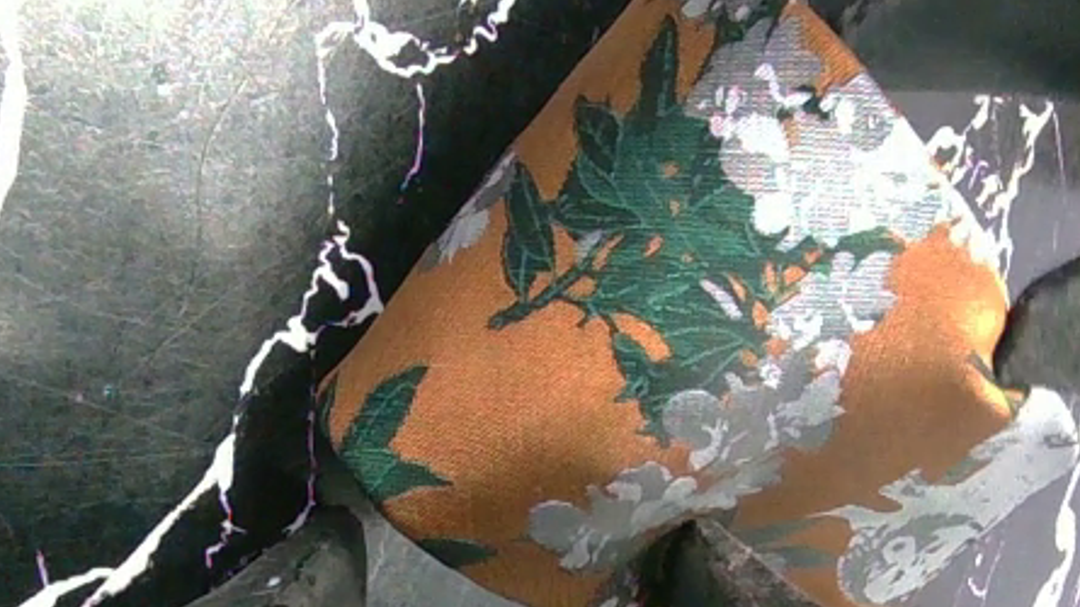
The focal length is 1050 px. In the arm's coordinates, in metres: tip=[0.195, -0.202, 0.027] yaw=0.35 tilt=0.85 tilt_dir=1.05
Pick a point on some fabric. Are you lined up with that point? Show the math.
Fabric: pixel (680, 341)
Where the gripper would land if lowered vertically: (512, 537)
Offset right in the picture ≈ -0.001 m
Offset up in the picture ≈ 0.035 m
Picture right, in the arm's axes = (cos(yaw), sin(yaw)) = (cos(0.35), sin(0.35)) = (0.939, 0.343)
Picture up, in the arm's axes = (-sin(yaw), cos(yaw)) = (-0.343, 0.939)
Move = offset right · picture right + offset up · picture up = -0.001 · (0.939, 0.343) + 0.035 · (-0.343, 0.939) = (-0.013, 0.033) m
Goal = tip + move = (0.195, -0.202) + (-0.013, 0.033) = (0.182, -0.169) m
Distance to move = √((-0.013)² + 0.033²) = 0.035 m
Lined up (within 0.02 m)? 0.035 ≥ 0.02, so no
